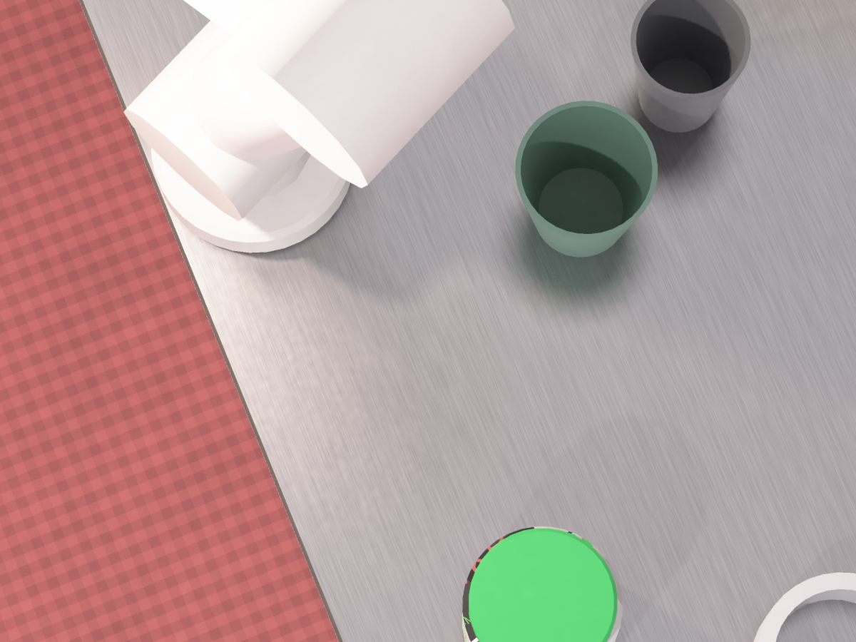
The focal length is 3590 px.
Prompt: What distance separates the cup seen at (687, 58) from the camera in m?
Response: 2.07

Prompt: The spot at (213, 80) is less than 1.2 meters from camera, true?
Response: no

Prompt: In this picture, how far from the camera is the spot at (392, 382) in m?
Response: 2.04

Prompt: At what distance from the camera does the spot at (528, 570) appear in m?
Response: 1.90

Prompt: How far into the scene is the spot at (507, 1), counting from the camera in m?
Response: 2.08

